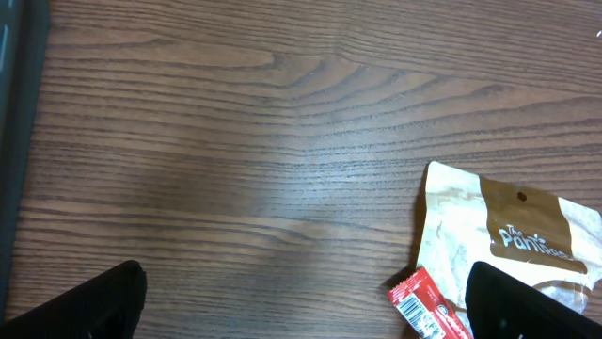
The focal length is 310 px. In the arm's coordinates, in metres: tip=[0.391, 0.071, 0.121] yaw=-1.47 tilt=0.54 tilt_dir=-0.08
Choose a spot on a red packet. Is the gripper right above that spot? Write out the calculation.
Red packet: pixel (417, 298)
Going straight down, the gripper lands at: (282, 230)
Gap right in the image ≈ 0.094 m
Gap up in the image ≈ -0.046 m
Image right, in the arm's axes = (cos(yaw), sin(yaw)) = (cos(-1.47), sin(-1.47)) = (0.101, -0.995)
Image up, in the arm's axes = (-sin(yaw), cos(yaw)) = (0.995, 0.101)
Move = gap right × image right + gap up × image up = 0.094 × (0.101, -0.995) + (-0.046) × (0.995, 0.101) = (-0.036, -0.098) m
Target = tip + move = (0.391, 0.071) + (-0.036, -0.098) = (0.355, -0.027) m
Length of the move = √((-0.036)² + (-0.098)²) = 0.104 m
Lined up (within 0.02 m)? 0.104 ≥ 0.02, so no
